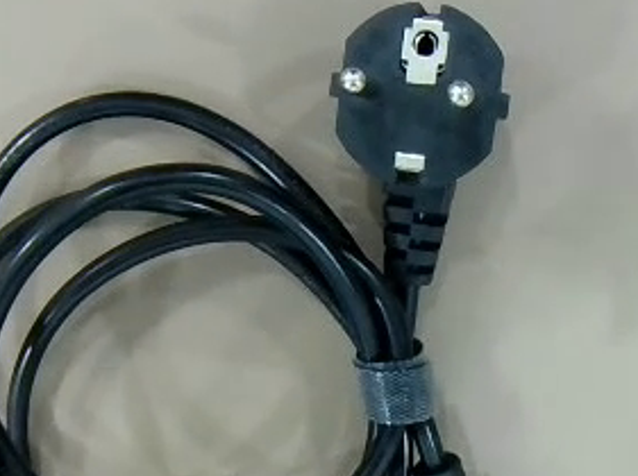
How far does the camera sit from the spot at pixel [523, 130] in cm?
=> 18.9 cm
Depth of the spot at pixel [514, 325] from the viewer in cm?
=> 19.8 cm
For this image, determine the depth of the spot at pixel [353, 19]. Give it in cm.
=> 18.6 cm
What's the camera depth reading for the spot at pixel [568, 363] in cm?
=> 19.9 cm
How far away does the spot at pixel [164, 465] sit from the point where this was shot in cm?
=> 21.1 cm
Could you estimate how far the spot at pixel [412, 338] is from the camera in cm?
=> 18.7 cm
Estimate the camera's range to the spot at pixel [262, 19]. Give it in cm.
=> 18.8 cm
